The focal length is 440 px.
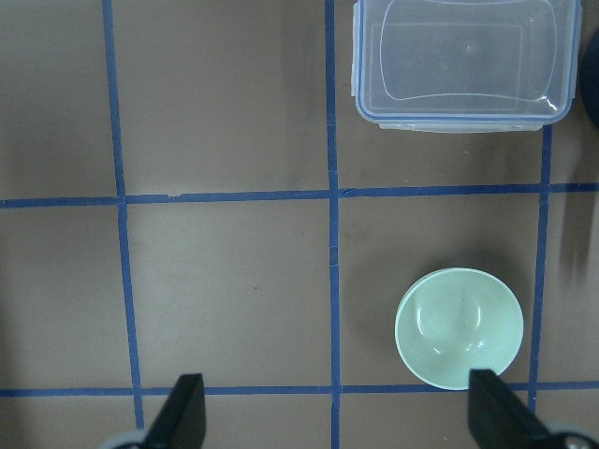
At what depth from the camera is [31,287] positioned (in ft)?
1.716

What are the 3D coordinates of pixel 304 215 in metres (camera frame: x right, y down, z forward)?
(0.004, -0.010, 0.501)

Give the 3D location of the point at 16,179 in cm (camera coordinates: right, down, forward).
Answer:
(-33.2, -5.3, 50.5)

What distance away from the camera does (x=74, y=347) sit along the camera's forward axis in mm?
533

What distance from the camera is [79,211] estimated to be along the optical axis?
1.666 feet

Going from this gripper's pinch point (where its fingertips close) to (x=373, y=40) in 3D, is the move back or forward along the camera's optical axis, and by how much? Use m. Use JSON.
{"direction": "forward", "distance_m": 0.237}

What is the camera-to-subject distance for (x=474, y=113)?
409 millimetres

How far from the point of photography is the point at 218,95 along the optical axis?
0.485 m

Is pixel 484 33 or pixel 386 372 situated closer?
pixel 484 33

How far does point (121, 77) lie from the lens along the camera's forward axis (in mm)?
486

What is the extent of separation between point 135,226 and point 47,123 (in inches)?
6.00

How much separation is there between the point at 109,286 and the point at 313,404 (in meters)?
0.285

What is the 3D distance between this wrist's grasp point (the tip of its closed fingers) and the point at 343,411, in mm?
413

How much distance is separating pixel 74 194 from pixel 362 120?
1.122 feet

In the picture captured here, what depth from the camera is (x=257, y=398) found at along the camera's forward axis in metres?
0.535

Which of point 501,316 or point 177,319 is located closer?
point 501,316

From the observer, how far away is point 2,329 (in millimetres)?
532

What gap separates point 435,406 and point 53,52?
606 millimetres

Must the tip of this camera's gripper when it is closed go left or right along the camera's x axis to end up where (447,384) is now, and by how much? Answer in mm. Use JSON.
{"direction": "right", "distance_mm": 146}

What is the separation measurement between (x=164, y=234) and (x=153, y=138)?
4.33 inches

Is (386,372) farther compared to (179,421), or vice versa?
(386,372)

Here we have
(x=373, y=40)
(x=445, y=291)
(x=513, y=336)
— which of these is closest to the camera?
(x=373, y=40)

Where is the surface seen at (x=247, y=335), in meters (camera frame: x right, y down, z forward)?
(-0.065, 0.133, 0.524)

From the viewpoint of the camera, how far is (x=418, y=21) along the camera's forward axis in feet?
1.304

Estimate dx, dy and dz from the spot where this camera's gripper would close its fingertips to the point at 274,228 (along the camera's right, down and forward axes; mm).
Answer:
(-43, -53, 344)

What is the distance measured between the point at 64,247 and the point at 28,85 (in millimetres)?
188

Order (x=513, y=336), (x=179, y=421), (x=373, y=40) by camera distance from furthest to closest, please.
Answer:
1. (x=513, y=336)
2. (x=373, y=40)
3. (x=179, y=421)
